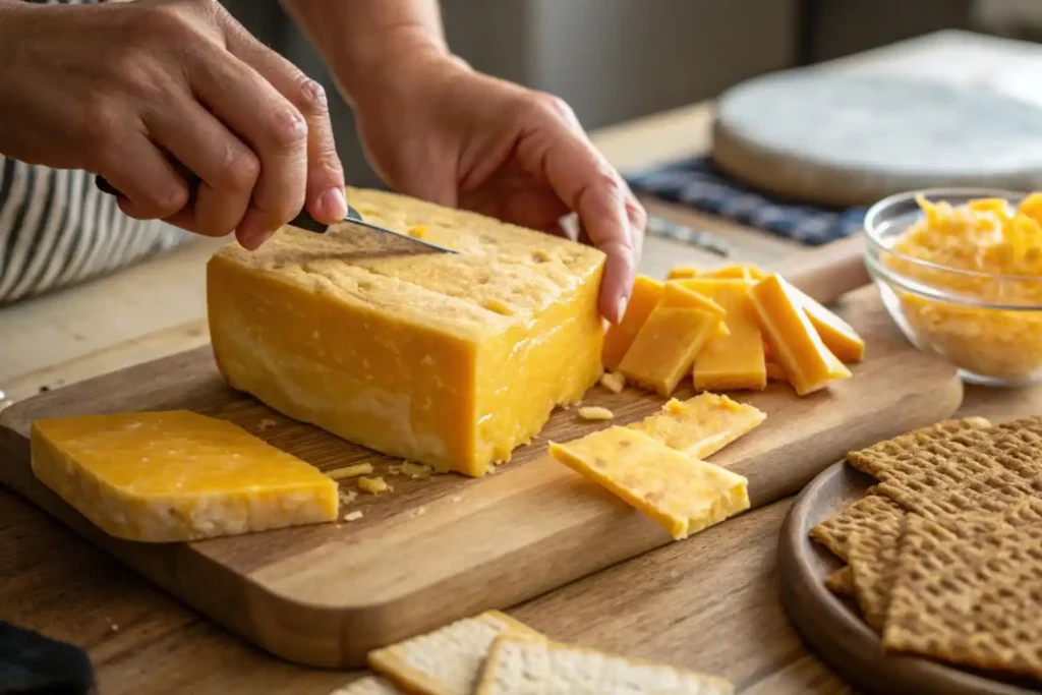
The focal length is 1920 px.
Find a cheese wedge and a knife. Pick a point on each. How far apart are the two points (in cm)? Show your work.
Cheese wedge: at (413, 330), depth ≈ 81.4 cm
Knife: at (322, 228), depth ≈ 85.8 cm
Offset across the image ≈ 6.3 cm
Depth offset = 85.8 - 81.4 = 4.4 cm
Total distance = sqrt(offset across the image^2 + depth offset^2) = sqrt(6.3^2 + 4.4^2) = 7.7 cm
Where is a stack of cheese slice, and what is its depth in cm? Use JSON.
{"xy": [729, 335], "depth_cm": 91.7}
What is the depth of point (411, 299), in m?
0.838
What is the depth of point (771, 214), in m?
1.199
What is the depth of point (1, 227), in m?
1.015
